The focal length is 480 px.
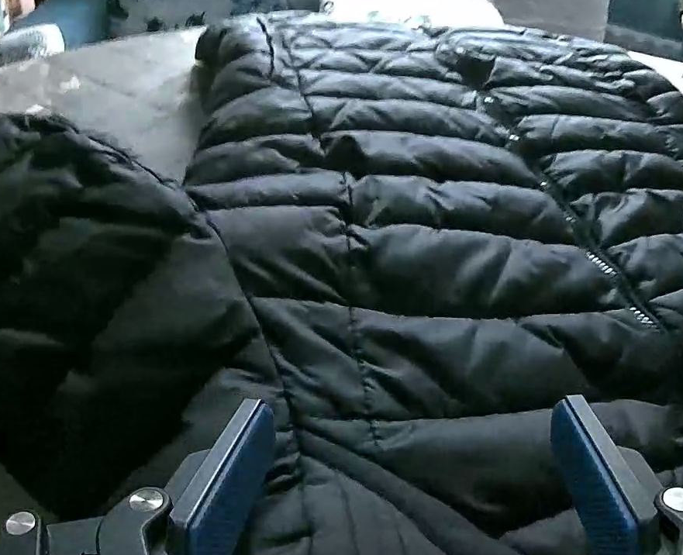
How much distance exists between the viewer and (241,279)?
0.169 m

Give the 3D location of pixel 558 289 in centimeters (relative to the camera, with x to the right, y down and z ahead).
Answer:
(9.1, 0.5, 18.6)

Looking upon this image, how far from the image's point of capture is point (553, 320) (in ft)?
0.577

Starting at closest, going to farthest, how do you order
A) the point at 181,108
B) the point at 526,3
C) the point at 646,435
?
1. the point at 646,435
2. the point at 181,108
3. the point at 526,3

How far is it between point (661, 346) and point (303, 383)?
15.4 cm

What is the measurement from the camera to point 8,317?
0.137m

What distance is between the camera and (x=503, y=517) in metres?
0.127

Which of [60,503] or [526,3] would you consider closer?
[60,503]

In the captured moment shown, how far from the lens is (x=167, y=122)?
0.327m

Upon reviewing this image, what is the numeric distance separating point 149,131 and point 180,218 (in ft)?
0.621

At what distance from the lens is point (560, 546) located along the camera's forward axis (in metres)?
0.116

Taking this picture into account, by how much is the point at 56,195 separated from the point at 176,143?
0.528 feet

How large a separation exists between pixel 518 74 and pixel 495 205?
0.194 m

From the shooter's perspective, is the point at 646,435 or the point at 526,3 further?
the point at 526,3

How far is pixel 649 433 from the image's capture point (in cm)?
14.8

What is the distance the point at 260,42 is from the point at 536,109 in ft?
0.675

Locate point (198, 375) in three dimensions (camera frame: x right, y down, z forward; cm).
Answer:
(-4.8, 3.2, 14.9)

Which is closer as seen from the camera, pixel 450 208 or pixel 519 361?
pixel 519 361

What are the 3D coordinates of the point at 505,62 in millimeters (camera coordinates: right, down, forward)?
(131, -181, 350)

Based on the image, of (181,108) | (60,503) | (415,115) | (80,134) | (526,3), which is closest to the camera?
(60,503)

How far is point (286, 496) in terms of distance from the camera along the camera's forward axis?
0.126 metres

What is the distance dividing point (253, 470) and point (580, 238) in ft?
0.662

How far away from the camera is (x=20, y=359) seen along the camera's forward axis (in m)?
0.134
